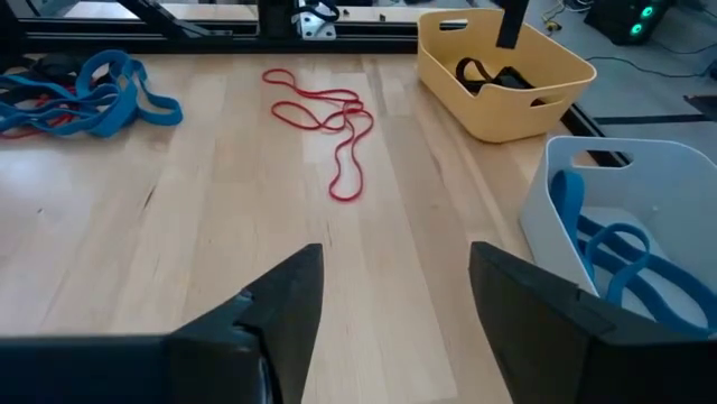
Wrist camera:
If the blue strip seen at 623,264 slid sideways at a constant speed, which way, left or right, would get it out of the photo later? Left
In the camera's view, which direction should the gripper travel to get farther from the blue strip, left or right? Left
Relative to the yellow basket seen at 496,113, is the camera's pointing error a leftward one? Yes
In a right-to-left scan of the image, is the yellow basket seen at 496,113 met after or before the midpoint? Before
